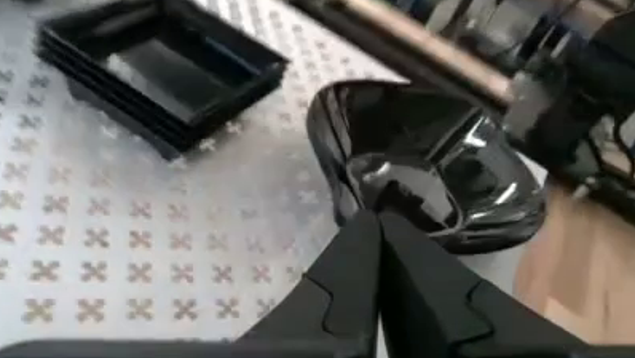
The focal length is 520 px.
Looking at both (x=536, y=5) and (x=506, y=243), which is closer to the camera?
(x=506, y=243)

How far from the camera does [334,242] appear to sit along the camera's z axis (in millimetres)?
89

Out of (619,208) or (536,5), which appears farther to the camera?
(536,5)

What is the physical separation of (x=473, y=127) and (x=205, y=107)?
115mm

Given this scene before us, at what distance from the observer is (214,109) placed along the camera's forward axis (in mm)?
169

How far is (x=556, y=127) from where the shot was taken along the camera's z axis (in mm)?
573

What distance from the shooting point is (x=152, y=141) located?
0.173 m

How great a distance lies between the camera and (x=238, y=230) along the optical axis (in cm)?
16.3

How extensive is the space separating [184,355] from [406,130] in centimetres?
18.0

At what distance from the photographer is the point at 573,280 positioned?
18.11 inches

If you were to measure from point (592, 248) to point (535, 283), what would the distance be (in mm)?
113

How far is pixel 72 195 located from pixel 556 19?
58.54 inches

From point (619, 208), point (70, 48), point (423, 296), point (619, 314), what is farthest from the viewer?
point (619, 208)

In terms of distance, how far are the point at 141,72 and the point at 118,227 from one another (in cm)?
5.8

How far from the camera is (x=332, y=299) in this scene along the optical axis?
6.8 cm

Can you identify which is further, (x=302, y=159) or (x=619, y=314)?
(x=619, y=314)

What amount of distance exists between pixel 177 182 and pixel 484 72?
2.004ft

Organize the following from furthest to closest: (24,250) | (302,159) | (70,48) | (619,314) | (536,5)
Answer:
(536,5), (619,314), (302,159), (70,48), (24,250)

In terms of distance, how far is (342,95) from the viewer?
193mm

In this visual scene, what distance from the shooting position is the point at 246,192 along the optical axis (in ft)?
0.578

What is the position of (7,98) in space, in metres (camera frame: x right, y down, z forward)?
(-0.100, -0.026, 0.169)

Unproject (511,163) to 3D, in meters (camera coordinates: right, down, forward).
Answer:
(0.079, -0.006, 0.209)

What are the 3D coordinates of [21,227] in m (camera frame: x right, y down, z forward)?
(-0.077, 0.013, 0.138)
